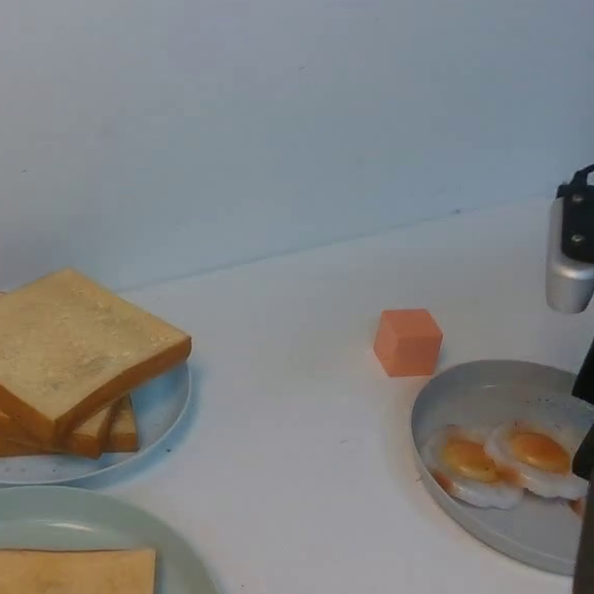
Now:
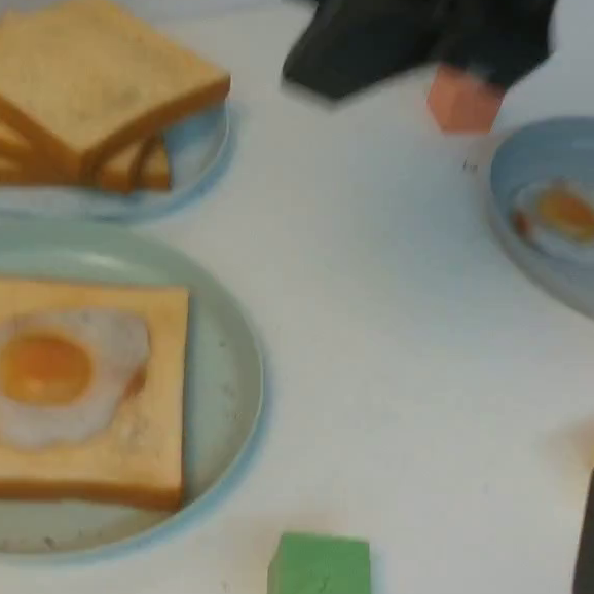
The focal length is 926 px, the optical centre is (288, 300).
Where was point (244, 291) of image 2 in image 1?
[210, 545]
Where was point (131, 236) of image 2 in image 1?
[100, 499]
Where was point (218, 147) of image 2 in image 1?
[182, 404]
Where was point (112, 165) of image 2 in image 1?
[83, 430]
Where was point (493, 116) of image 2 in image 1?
[435, 360]
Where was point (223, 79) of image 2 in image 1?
[184, 341]
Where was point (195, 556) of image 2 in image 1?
out of view
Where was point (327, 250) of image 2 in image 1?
[288, 498]
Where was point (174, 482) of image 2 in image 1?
out of view
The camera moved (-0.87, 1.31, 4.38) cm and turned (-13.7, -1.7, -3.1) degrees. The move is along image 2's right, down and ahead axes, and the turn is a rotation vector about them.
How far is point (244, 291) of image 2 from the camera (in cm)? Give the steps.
In image 1: (210, 545)
Lens distortion: small
Without the rotation = (210, 545) rotated by (13.7, 1.7, 3.1) degrees = (233, 314)
Disparity in y = 314 - 291 = 23 px
Pixels from centre = 314 - 300 = 14 px
Depth = (focal length * move down - pixels from centre * move ahead) / disparity = (926 * 1.31 - 14 * 4.38) / 23 = (1213.06 - 61.32) / 23 = 1151.74 / 23 = 50.1 cm
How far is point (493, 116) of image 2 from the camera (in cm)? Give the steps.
In image 1: (435, 360)
Lens distortion: small
Without the rotation = (435, 360) rotated by (13.7, 1.7, 3.1) degrees = (468, 146)
Disparity in y = 146 - 116 = 30 px
Pixels from centre = 146 - 300 = -154 px
Depth = (focal length * move down - pixels from centre * move ahead) / disparity = (926 * 1.31 - (-154) * 4.38) / 30 = (1213.06 - (-674.52)) / 30 = 1887.58 / 30 = 62.9 cm
